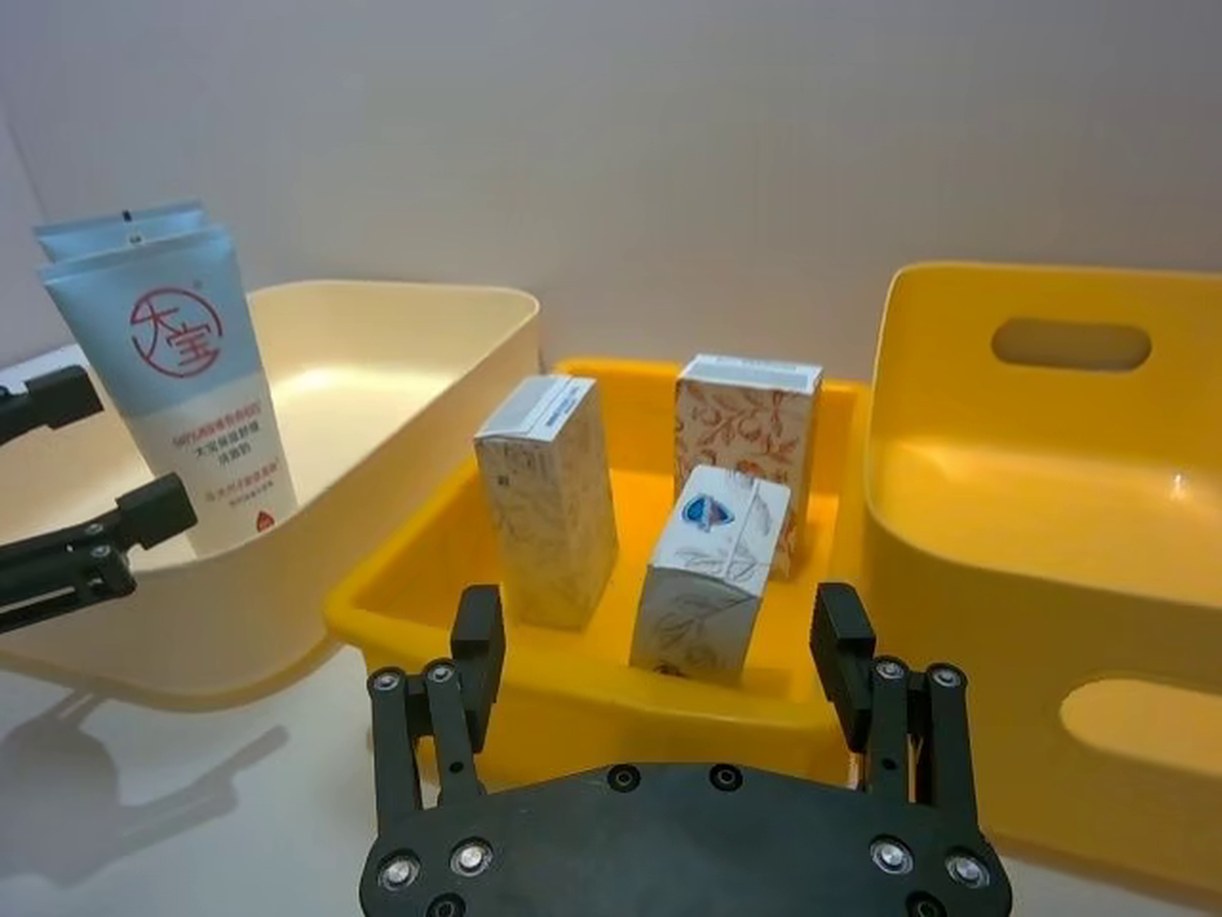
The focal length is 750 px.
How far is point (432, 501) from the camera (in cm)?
32.0
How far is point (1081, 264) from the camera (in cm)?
40.9
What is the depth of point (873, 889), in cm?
10.2
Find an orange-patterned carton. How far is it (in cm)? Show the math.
Position in the image: (745, 411)
Endpoints: (676, 456), (811, 472)
Size in the image = √((811 - 676)² + (472 - 456)²) = 136 px
Physical size ≈ 6.2 cm
Distance = focal length · physical size / size in the image = 750 · 6.2 / 136 = 34.2 cm
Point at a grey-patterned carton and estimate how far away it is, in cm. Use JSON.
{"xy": [707, 577], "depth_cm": 21.5}
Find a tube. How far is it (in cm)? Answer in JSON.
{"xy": [111, 228], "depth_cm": 37.2}
